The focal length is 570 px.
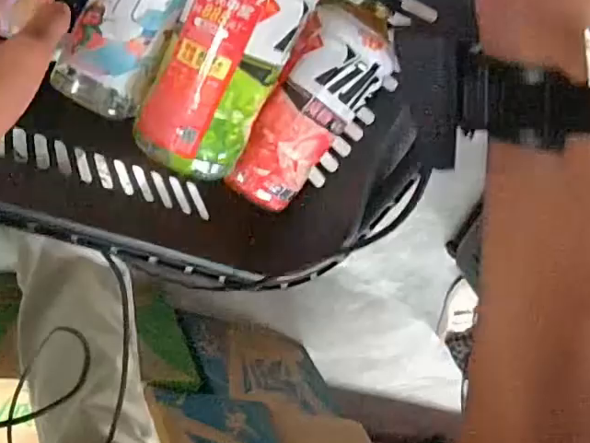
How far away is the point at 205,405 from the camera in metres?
0.82

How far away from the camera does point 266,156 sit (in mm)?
463

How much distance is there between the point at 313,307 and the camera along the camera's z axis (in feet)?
3.88

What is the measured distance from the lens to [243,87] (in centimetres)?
38.9

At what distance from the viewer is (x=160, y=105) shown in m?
0.39

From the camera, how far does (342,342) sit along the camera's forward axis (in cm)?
127.9

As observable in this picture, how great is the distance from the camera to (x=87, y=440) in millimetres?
498

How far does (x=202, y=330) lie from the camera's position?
0.98 m

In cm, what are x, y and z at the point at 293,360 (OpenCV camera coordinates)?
(0.1, 28.3, 114.7)

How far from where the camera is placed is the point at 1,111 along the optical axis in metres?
0.26
